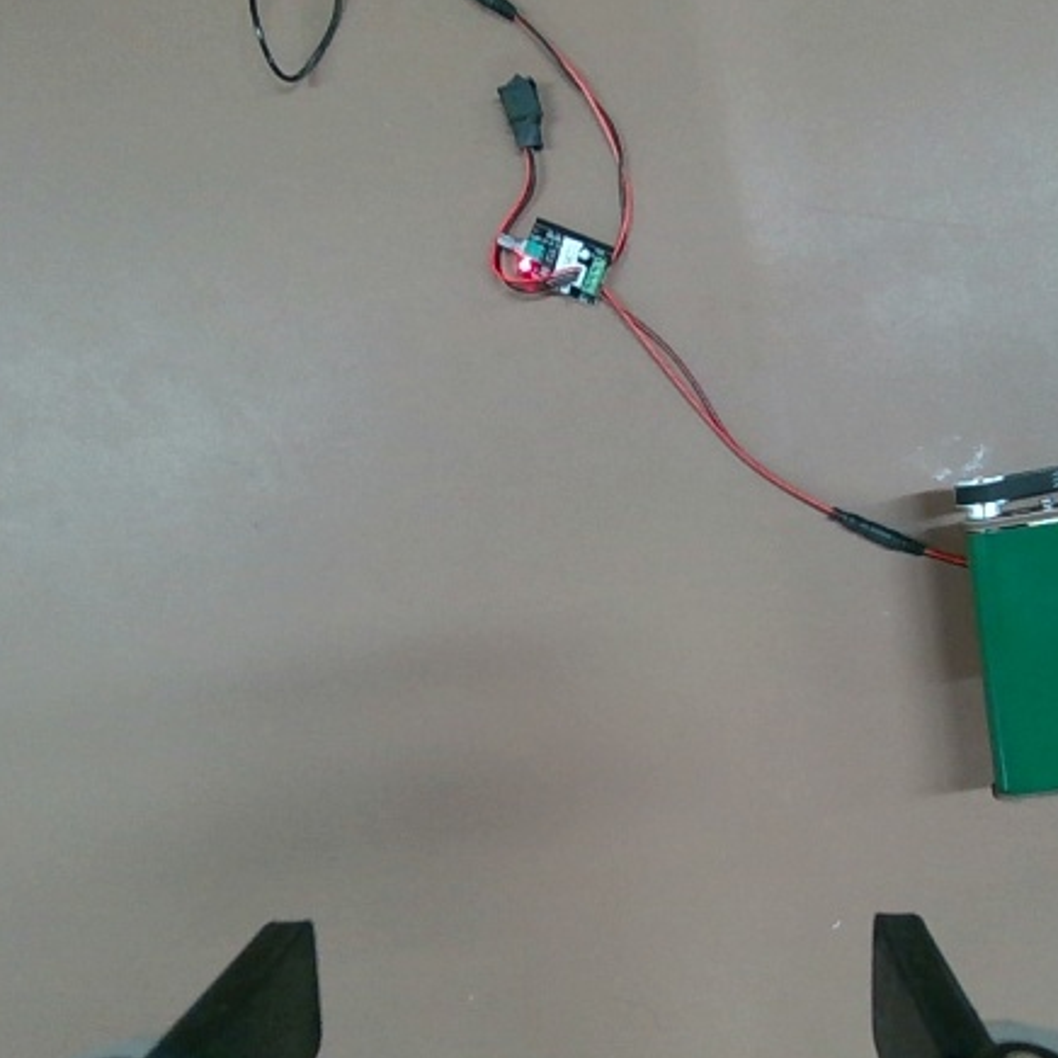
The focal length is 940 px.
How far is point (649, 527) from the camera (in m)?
0.576
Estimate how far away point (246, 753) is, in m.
0.611
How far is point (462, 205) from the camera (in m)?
0.552
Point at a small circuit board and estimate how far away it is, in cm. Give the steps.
Location: (552, 251)
Edge pixels: (524, 243), (604, 278)
Size in the image = sqrt((604 - 524)^2 + (278 - 243)^2) = 87 px
Real size ≈ 5.1 cm
Depth = focal length * real size / size in the image = 940 * 5.1 / 87 = 55.1 cm
